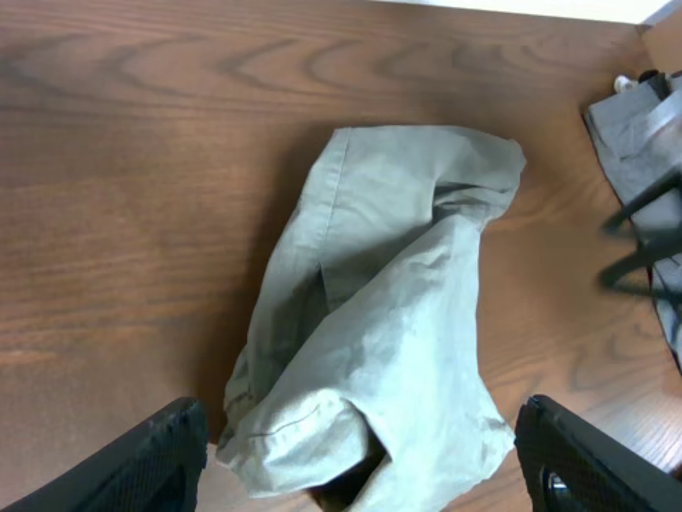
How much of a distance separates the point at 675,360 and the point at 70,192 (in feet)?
2.670

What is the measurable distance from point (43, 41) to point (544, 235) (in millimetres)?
609

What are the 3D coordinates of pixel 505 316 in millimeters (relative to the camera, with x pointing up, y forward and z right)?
(-75, 559, 203)

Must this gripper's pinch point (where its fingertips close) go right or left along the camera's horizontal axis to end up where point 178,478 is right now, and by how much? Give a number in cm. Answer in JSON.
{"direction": "left", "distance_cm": 3.4}

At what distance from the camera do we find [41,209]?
387 millimetres

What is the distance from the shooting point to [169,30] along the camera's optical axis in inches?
18.86

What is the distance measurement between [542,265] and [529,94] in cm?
27.8

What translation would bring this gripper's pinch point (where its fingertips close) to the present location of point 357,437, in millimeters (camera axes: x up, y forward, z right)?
(-92, 223, 8)

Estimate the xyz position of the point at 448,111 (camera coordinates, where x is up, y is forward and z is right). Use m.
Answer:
(0.194, 0.614, 0.145)

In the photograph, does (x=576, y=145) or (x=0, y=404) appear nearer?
(x=0, y=404)

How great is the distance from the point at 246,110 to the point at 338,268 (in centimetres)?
20.4

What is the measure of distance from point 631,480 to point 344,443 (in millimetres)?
275

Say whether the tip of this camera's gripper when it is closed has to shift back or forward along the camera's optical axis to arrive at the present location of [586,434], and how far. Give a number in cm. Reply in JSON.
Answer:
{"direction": "back", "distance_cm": 2.3}

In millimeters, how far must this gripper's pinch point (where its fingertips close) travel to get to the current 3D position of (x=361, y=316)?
249

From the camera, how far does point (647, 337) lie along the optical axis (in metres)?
0.658

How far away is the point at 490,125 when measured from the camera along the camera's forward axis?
25.25 inches

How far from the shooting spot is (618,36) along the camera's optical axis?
0.866 meters

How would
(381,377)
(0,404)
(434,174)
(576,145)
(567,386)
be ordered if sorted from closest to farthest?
(381,377) → (0,404) → (434,174) → (567,386) → (576,145)

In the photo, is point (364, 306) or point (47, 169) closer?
point (364, 306)

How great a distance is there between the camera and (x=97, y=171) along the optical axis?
1.354 feet

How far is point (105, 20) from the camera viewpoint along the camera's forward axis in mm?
454

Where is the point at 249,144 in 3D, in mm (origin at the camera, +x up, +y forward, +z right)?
(114, 480, -94)

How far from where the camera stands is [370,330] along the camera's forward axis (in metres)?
0.332

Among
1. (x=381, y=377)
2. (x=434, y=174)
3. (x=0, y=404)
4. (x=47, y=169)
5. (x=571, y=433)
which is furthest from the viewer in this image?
(x=434, y=174)

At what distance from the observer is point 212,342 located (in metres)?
0.412

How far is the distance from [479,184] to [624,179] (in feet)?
1.258
